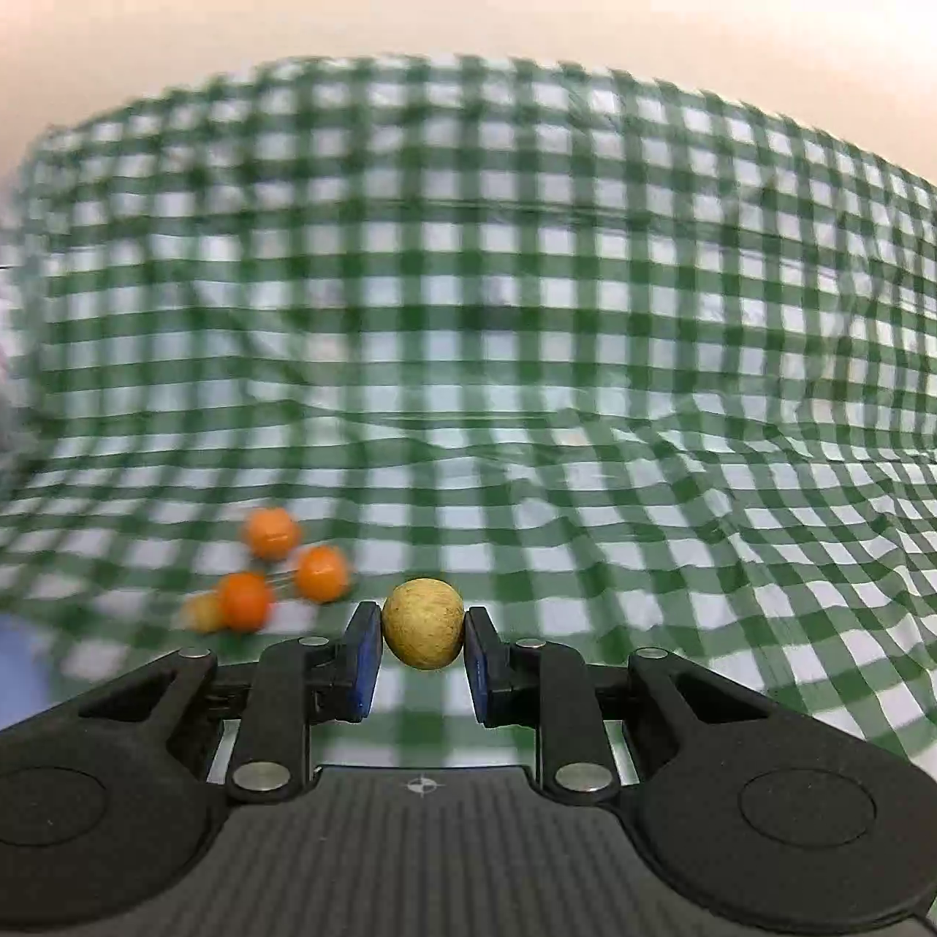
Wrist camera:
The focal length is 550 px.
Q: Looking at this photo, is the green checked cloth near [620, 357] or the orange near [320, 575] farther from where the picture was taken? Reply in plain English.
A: It would be the green checked cloth.
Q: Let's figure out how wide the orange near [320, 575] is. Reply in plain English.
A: 1.4 inches
